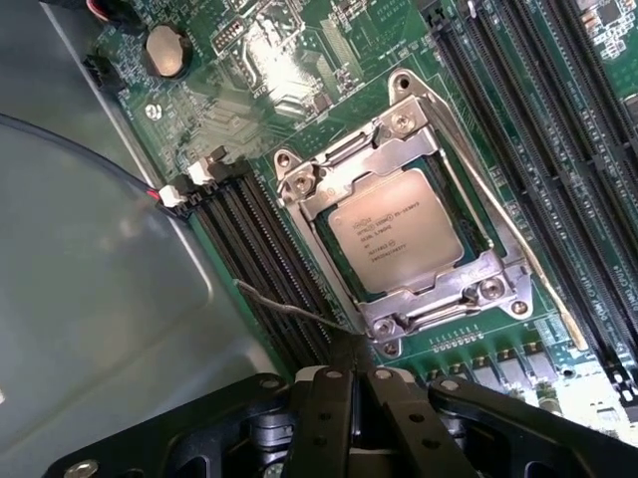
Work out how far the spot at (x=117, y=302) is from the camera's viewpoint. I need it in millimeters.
152 mm from the camera.
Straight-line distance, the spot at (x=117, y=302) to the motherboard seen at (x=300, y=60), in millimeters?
~119 mm
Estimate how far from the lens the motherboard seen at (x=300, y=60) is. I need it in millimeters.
Around 154 mm.
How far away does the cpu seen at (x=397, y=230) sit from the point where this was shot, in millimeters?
The cpu seen at (x=397, y=230) sits about 151 mm away.
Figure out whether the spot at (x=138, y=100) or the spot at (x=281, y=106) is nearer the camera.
It's the spot at (x=281, y=106).
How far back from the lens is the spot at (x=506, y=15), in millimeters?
Looks like 122 mm.
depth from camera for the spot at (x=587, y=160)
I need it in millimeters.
Looks like 126 mm.
